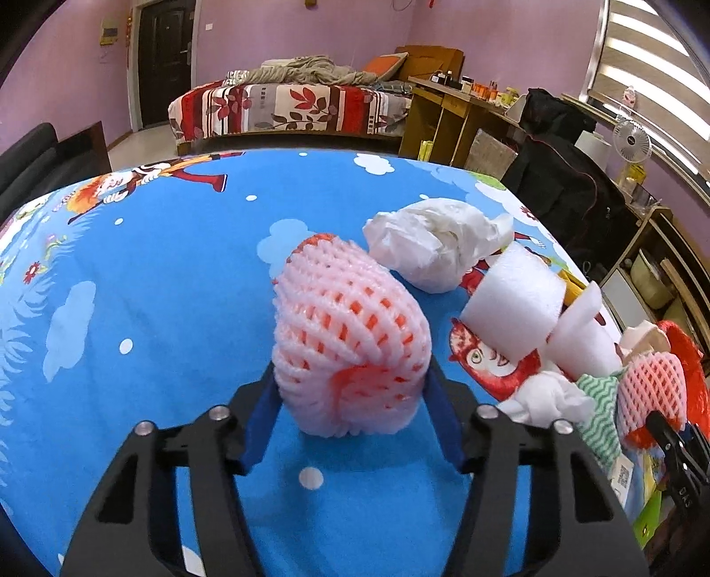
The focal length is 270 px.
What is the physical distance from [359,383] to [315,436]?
0.179 feet

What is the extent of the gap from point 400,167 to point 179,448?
0.42 metres

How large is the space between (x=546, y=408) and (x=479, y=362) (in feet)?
0.21

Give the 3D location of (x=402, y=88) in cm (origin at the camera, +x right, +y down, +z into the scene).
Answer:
(41.6, -174.0, 183.7)

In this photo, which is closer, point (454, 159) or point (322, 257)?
point (322, 257)

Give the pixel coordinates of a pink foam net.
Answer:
(351, 337)

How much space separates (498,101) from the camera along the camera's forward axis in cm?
122.9

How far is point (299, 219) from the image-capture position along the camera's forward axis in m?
0.26

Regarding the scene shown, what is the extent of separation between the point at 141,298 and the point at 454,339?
24.1cm

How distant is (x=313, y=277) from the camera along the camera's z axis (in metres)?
0.11

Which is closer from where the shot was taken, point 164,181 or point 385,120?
point 164,181

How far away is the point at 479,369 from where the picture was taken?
0.17 meters

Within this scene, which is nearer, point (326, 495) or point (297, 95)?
point (326, 495)

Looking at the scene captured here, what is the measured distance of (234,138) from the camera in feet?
6.48

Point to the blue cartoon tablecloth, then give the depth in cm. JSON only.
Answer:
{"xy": [155, 288], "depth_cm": 17.5}

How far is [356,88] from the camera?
1714mm

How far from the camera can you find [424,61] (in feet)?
5.96

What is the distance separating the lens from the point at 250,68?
2266 millimetres

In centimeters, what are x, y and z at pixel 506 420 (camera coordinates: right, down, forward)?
(4.7, 3.9, 6.8)
